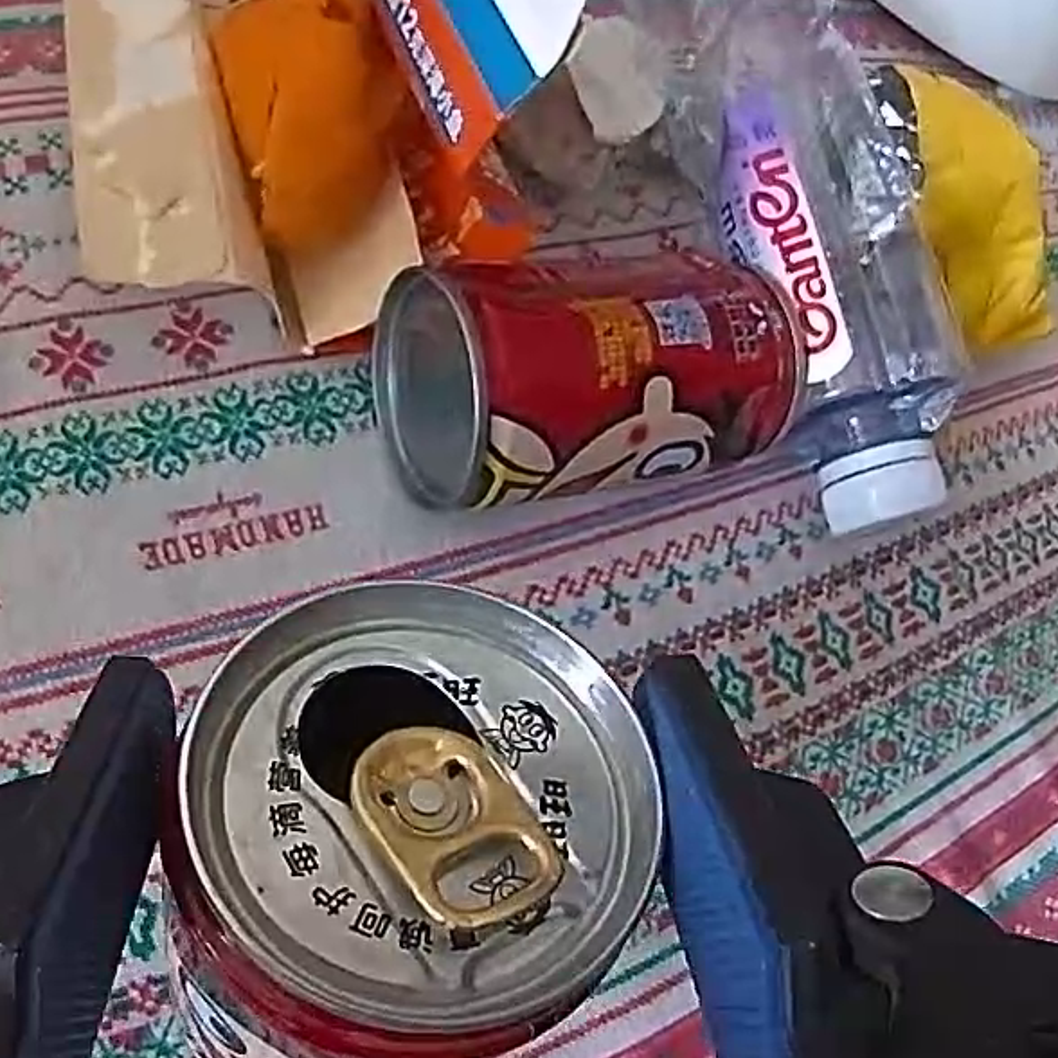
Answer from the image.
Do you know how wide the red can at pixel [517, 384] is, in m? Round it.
0.05 metres
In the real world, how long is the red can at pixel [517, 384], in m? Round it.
0.10 metres
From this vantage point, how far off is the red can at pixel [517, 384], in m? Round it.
0.21 metres
